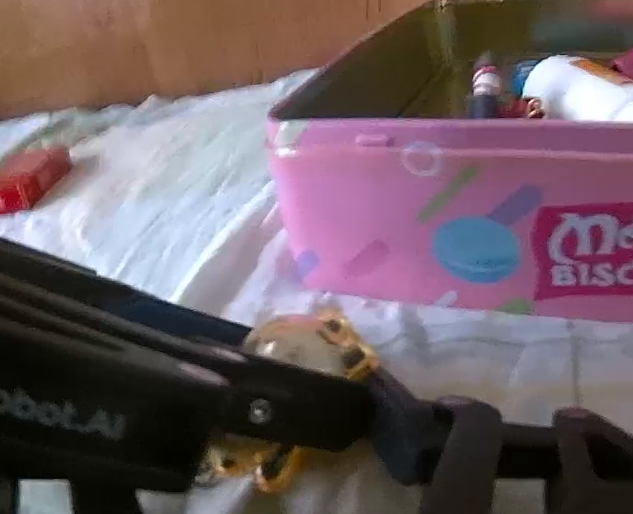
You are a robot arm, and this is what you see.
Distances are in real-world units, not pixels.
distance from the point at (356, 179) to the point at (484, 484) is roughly 126 millimeters
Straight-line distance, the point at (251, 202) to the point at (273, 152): 103 millimeters.
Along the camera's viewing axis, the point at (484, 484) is 69 millimeters out.
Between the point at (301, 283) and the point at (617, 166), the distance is 128 millimeters.
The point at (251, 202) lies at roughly 296 millimeters from the camera.
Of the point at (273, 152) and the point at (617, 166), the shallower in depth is the point at (617, 166).
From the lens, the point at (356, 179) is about 181 millimeters away.
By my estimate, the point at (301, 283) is 221 millimeters from the camera.
